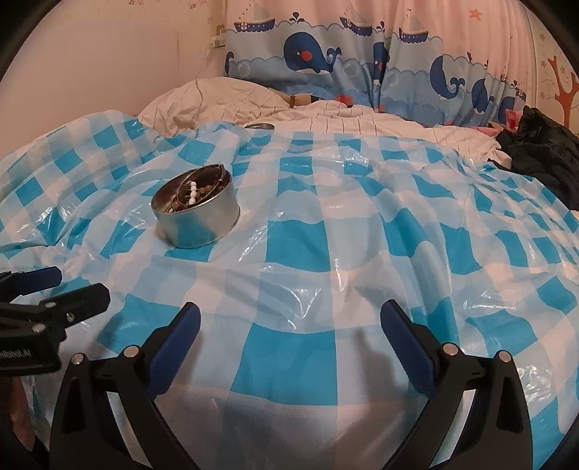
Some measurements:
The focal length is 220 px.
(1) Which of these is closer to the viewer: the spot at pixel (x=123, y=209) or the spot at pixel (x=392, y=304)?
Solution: spot at pixel (x=392, y=304)
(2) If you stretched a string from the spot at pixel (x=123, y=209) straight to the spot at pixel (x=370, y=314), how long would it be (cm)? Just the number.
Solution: 32
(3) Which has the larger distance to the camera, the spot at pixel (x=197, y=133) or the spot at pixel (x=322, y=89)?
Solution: spot at pixel (x=322, y=89)
